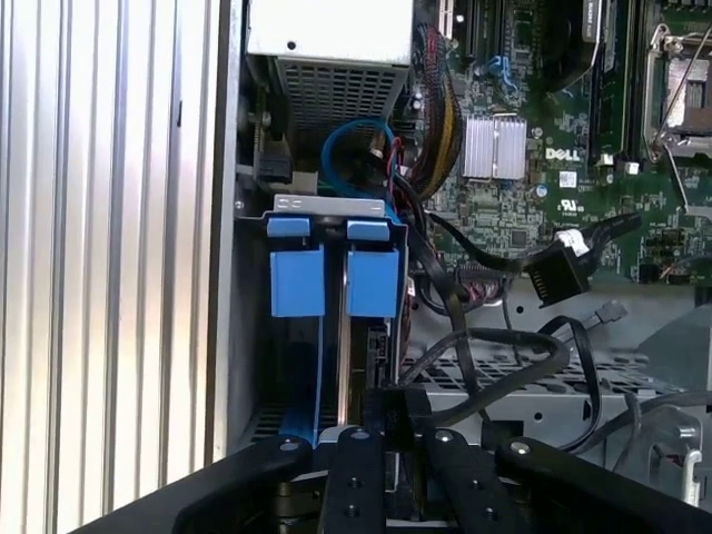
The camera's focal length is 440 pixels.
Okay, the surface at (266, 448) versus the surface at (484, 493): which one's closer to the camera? the surface at (484, 493)
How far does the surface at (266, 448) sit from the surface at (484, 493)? 0.052 meters
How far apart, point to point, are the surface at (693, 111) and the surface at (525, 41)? 0.137 meters
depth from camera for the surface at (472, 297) 0.310 meters
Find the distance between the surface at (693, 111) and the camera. 0.322 meters
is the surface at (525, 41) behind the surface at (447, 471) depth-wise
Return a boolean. true
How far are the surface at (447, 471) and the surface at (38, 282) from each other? 0.337 meters
